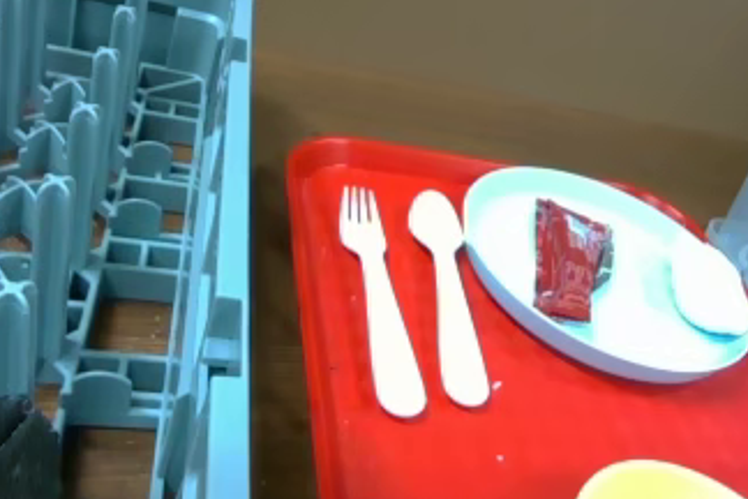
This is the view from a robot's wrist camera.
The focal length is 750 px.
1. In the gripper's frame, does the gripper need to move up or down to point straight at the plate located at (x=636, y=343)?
down
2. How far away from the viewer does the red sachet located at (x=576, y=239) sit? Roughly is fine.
about 47 cm
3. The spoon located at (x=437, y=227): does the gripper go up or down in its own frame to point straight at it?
down
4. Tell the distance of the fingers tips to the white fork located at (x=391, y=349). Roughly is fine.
about 26 cm
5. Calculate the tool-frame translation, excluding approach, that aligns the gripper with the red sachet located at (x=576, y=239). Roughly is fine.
10 cm to the right / 17 cm down
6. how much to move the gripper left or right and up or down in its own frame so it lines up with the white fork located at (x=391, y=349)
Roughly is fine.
1 cm to the left / 16 cm down
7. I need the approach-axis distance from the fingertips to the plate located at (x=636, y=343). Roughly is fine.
about 26 cm
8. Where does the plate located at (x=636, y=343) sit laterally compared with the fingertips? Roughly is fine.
12 cm to the right
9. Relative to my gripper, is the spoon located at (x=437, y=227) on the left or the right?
right
